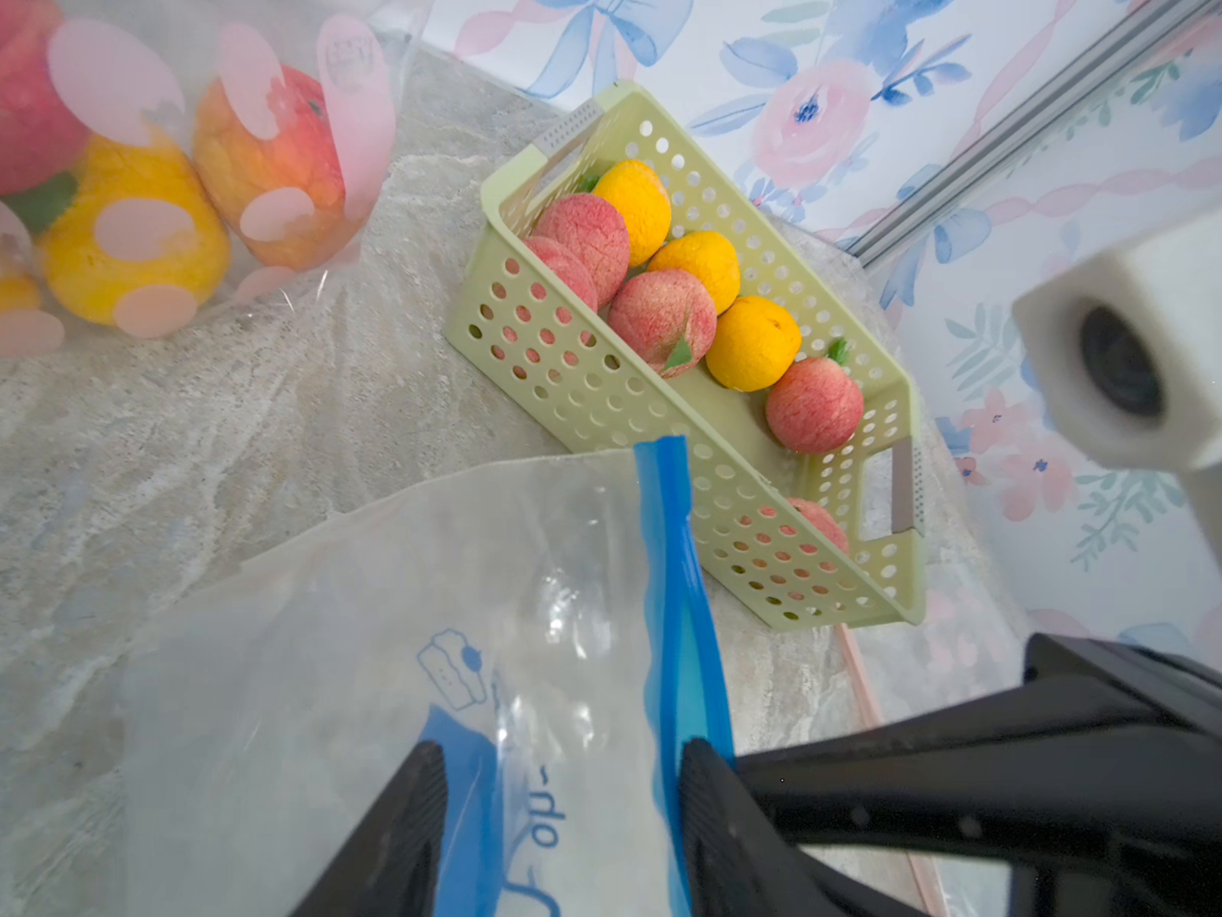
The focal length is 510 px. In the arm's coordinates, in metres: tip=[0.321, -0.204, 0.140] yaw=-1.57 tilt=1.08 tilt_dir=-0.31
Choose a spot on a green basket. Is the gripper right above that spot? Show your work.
Green basket: pixel (522, 327)
Spot straight below the gripper: (394, 772)
Offset right in the image ≈ 0.019 m
Offset up in the image ≈ 0.173 m
Image right, in the arm's axes = (cos(yaw), sin(yaw)) = (cos(-1.57), sin(-1.57)) = (0.001, -1.000)
Image up, in the arm's axes = (-sin(yaw), cos(yaw)) = (1.000, 0.001)
Move = offset right · image right + offset up · image up = 0.019 · (0.001, -1.000) + 0.173 · (1.000, 0.001) = (0.173, -0.019) m
Goal = tip + move = (0.321, -0.204) + (0.173, -0.019) = (0.494, -0.223) m
Length of the move = √(0.173² + (-0.019)²) = 0.174 m
Lined up (within 0.02 m)? 0.174 ≥ 0.02, so no
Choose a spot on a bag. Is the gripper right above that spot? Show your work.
Bag: pixel (109, 164)
Spot straight below the gripper: (394, 772)
Offset right in the image ≈ -0.116 m
Offset up in the image ≈ 0.123 m
Image right, in the arm's axes = (cos(yaw), sin(yaw)) = (cos(-1.57), sin(-1.57)) = (0.001, -1.000)
Image up, in the arm's axes = (-sin(yaw), cos(yaw)) = (1.000, 0.001)
Move = offset right · image right + offset up · image up = -0.116 · (0.001, -1.000) + 0.123 · (1.000, 0.001) = (0.123, 0.116) m
Goal = tip + move = (0.321, -0.204) + (0.123, 0.116) = (0.444, -0.088) m
Length of the move = √(0.123² + 0.116²) = 0.169 m
Lined up (within 0.02 m)? 0.169 ≥ 0.02, so no
